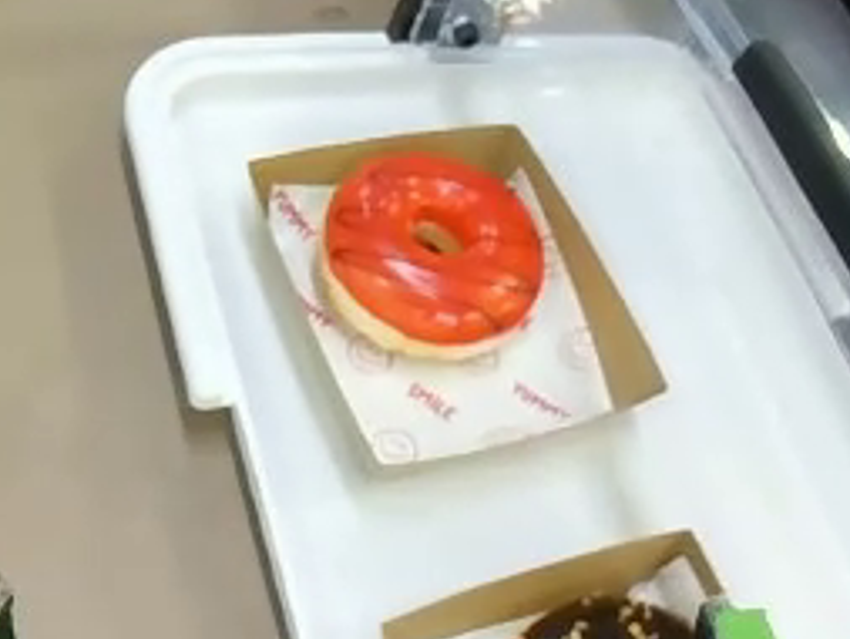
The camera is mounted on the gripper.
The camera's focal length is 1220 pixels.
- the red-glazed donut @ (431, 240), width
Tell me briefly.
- The red-glazed donut @ (431, 240): about 9cm.
